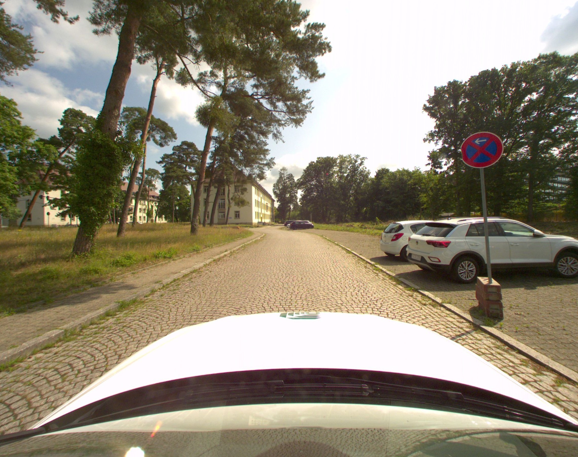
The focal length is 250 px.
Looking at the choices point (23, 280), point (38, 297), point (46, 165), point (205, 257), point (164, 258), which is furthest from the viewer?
point (46, 165)

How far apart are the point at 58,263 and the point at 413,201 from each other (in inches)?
2993

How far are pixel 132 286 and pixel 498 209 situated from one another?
5249 cm

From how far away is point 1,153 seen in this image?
107 ft

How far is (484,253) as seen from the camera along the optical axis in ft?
19.1

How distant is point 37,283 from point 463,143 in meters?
9.18

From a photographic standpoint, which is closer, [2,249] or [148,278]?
[148,278]

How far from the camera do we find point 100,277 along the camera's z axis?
21.8ft

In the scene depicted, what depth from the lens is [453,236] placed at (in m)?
5.97

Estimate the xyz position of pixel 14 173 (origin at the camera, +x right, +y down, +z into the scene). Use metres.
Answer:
(-34.74, -6.98, 32.12)

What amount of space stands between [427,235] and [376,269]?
2119 mm

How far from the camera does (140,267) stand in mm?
7999

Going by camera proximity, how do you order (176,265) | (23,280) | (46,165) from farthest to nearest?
(46,165), (176,265), (23,280)

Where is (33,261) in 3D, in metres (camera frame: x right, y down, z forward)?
(-7.94, 0.98, 7.98)

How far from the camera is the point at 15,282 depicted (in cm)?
537

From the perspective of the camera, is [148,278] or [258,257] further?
[258,257]

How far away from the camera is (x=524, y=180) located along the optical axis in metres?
38.7

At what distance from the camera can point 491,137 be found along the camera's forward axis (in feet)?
12.8

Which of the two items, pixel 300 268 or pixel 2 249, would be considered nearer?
pixel 300 268

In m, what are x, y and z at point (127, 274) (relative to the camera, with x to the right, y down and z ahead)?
(-4.55, 1.27, 7.17)

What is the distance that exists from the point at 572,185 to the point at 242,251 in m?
47.2

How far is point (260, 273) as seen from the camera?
291 inches

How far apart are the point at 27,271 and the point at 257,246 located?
1011 cm
